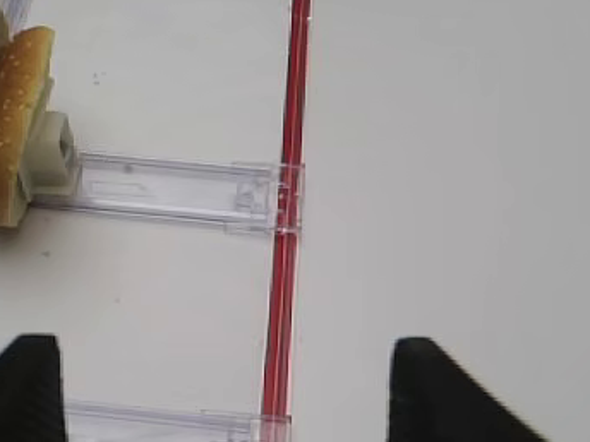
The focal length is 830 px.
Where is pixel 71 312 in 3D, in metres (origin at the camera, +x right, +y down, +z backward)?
(-0.096, 0.039, -0.355)

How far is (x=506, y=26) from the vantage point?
476mm

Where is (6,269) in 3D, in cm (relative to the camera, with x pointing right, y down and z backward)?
(-12.7, 2.2, -36.1)

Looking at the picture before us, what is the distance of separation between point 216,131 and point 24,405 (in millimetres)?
323

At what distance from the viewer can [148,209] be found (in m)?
0.386

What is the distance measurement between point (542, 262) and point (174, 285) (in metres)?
0.166

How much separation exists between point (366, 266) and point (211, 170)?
0.087m

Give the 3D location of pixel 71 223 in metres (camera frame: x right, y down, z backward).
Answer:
(-0.103, 0.001, -0.378)

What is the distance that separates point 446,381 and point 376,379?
253 mm

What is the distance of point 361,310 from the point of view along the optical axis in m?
0.367

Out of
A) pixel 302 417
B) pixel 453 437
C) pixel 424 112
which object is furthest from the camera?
pixel 424 112

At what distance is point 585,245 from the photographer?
1.306ft

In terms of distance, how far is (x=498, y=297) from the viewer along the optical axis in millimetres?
378

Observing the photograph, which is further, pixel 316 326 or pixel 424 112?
pixel 424 112

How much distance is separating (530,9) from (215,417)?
30.0 cm

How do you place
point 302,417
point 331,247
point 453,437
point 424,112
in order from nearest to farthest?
point 453,437, point 302,417, point 331,247, point 424,112

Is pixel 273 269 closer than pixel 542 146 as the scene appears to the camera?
Yes

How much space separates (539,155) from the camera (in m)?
0.426

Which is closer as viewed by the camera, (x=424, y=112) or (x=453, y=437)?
(x=453, y=437)

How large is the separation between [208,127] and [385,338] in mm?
143

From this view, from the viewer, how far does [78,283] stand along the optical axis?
1.189ft

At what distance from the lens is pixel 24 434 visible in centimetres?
9.8

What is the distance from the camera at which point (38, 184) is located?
1.196 feet
